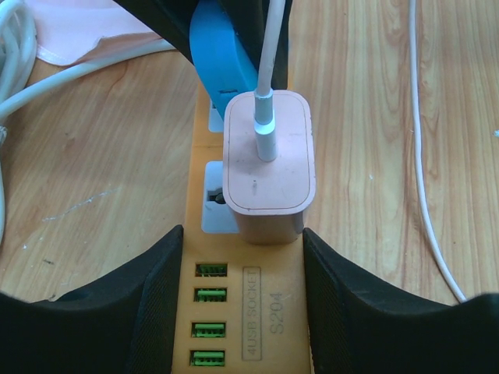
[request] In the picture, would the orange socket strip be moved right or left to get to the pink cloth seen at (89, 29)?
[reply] left
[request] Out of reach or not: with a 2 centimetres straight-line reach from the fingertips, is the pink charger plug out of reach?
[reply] yes
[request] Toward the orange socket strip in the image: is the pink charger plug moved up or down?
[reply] down
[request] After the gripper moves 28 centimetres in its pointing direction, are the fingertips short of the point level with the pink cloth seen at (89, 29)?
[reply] no
